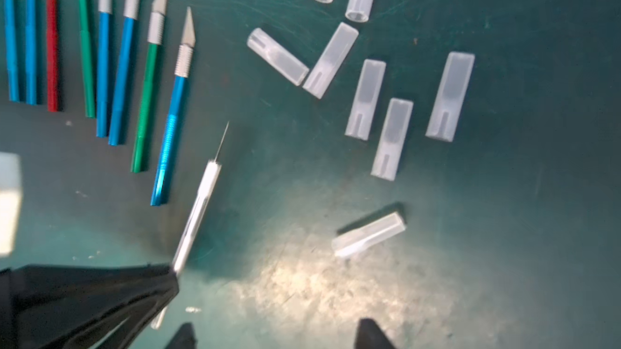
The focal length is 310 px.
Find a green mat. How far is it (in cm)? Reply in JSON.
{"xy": [549, 241], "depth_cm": 15.1}
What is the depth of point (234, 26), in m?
0.21
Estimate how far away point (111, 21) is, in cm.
25.6
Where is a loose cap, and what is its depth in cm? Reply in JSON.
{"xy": [369, 235], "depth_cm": 18.5}
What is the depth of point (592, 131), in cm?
14.2
